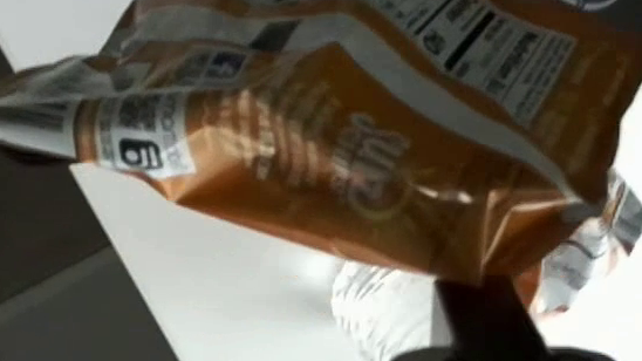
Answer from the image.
[request] So how far away from us is the packet at (375, 113) in this picture, in centimeters?
[reply] Its depth is about 15.3cm.
[request] Say whether the point at (55, 344) sits closer to the lens than the point at (630, 328) does. Answer yes or no.
[reply] no
[request] Give the depth of the point at (394, 27) relative to the camera. (in centimeters)
[reply] The camera is 16.6cm from the point at (394, 27).
[request] How far are the packet at (375, 113) and the point at (504, 154) from each other, in centimeters?
[reply] My estimate is 2.4cm.
[request] In this image, is the point at (363, 272) over 30cm away from the camera? Answer yes or no.
[reply] yes
